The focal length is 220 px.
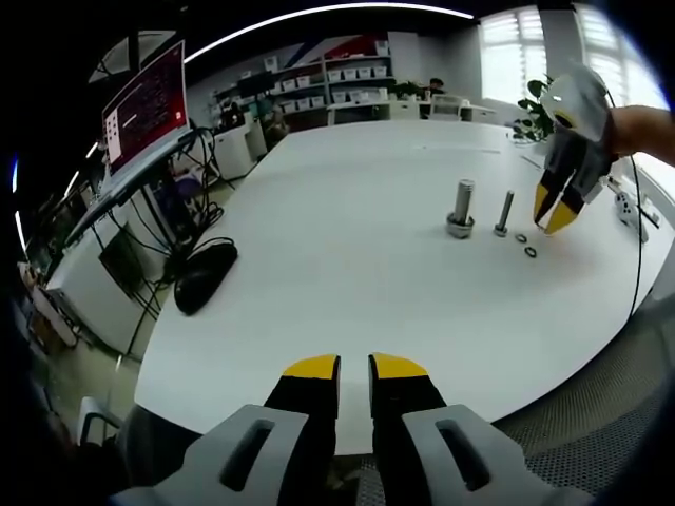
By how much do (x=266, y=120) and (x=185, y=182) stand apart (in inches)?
97.74

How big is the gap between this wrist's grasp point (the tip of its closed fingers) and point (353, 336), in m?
0.06

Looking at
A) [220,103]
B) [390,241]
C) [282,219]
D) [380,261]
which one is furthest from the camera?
[220,103]

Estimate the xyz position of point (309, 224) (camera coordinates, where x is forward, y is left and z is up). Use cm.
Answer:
(31.1, 5.7, 4.5)

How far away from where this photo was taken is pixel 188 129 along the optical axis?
31.1 centimetres

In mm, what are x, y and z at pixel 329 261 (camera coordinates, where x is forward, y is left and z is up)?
(247, 22, -7)

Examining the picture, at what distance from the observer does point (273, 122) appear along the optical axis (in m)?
3.37

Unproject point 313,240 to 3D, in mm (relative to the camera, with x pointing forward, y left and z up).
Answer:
(281, 45, 19)

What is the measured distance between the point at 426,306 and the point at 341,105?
10.414 ft

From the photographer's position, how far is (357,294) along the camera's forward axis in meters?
0.21

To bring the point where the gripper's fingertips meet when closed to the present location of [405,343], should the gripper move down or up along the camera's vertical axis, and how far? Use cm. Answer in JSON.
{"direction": "down", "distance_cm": 1.9}

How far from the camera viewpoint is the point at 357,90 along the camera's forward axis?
3.90m

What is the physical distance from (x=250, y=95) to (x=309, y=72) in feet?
5.70

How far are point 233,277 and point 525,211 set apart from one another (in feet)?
1.46

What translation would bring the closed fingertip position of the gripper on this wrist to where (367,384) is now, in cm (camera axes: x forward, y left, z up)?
(2.1, -1.6, -4.4)

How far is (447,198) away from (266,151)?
4.02 meters

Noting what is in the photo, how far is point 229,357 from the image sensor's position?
0.17 metres

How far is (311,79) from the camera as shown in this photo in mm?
3726

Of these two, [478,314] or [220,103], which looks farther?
[220,103]

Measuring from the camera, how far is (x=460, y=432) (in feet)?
0.15

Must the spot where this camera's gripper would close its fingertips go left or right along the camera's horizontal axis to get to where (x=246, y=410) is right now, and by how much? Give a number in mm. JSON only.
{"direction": "left", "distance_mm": 32}

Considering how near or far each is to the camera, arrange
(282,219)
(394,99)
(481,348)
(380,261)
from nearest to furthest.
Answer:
(481,348)
(380,261)
(282,219)
(394,99)

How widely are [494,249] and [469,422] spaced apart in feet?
0.76

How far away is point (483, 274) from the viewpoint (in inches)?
7.96

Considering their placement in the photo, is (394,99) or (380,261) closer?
(380,261)

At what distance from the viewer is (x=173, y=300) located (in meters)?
0.23
